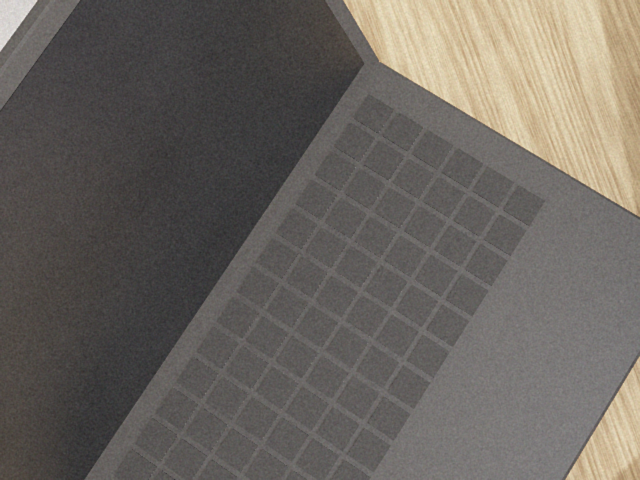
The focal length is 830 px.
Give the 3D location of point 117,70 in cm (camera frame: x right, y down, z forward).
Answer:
(-8.0, -6.7, 32.5)

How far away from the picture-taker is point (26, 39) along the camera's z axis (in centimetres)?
29.0

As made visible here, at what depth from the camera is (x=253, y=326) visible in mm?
439

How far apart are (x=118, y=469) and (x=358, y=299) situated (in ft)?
0.50

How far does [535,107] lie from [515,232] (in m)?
0.08

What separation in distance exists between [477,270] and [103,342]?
0.19 m

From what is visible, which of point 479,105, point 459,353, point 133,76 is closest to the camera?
point 133,76

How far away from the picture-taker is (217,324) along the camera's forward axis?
1.444 ft

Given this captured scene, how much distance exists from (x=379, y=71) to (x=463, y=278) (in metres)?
0.12

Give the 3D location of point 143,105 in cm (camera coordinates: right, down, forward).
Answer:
(-7.3, -5.6, 34.3)

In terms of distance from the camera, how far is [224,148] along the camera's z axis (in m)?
0.39

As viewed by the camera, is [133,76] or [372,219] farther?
[372,219]

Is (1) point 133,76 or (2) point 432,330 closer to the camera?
(1) point 133,76

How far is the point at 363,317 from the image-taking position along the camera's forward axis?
435 mm

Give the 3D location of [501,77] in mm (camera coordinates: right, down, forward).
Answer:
(102, -91, 465)

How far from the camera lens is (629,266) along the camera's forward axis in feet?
1.42

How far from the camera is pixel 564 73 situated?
464mm

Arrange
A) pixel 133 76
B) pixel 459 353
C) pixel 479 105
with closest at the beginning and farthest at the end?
pixel 133 76 < pixel 459 353 < pixel 479 105

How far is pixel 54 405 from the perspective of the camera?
0.38 meters

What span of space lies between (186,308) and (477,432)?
162mm

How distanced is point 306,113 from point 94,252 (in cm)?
13.5

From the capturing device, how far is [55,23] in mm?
296
